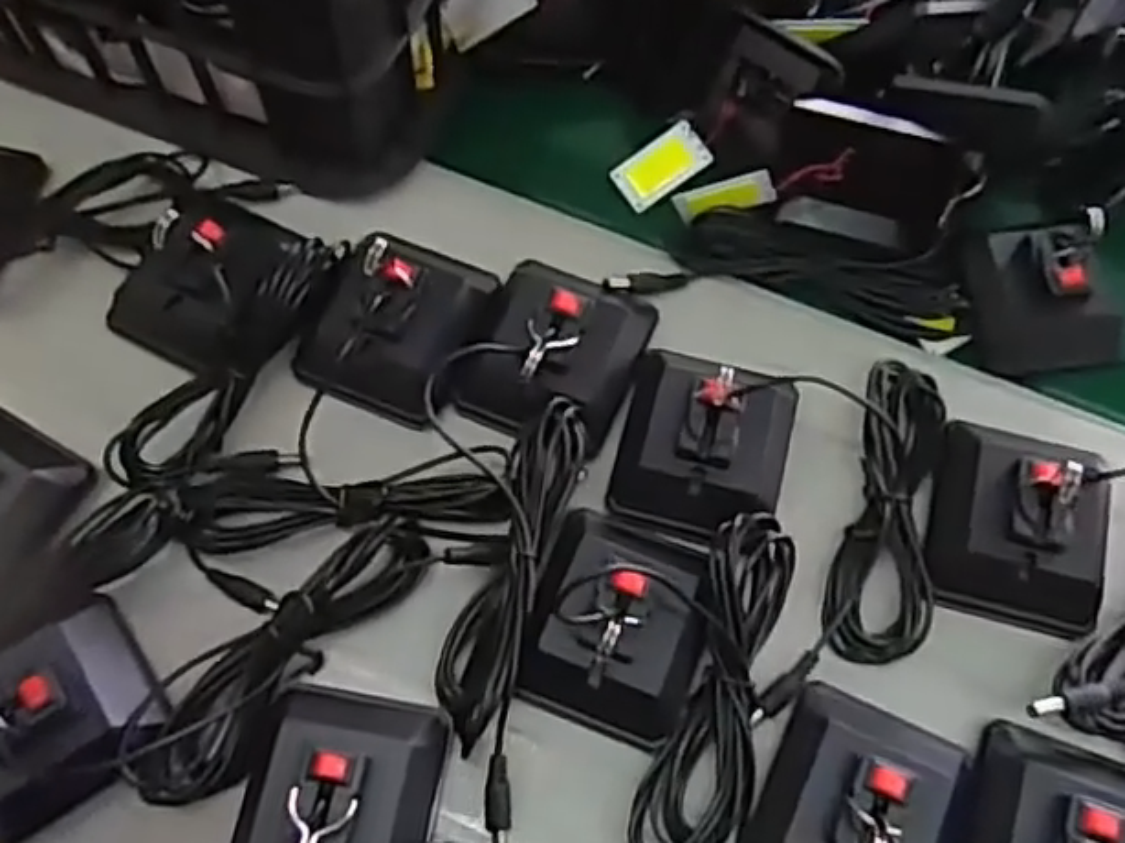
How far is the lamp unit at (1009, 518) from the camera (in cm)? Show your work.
Edges: (928, 508), (1106, 551)
Real span ≈ 7.1 cm
Span in the image = √((1106 − 928)² + (551 − 508)²) = 183 px
Focal length ≈ 1080 px
Depth = focal length × real span / span in the image = 1080 × 7.1 / 183 = 41.9 cm
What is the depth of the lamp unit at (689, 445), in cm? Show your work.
Edges: (725, 366), (682, 532)
Real span ≈ 6.8 cm
Span in the image = √((725 − 682)² + (532 − 366)²) = 171 px
Depth = focal length × real span / span in the image = 1080 × 6.8 / 171 = 42.9 cm
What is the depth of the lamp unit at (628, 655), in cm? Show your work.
Edges: (653, 532), (582, 724)
Real span ≈ 7.7 cm
Span in the image = √((653 − 582)² + (724 − 532)²) = 205 px
Depth = focal length × real span / span in the image = 1080 × 7.7 / 205 = 40.6 cm
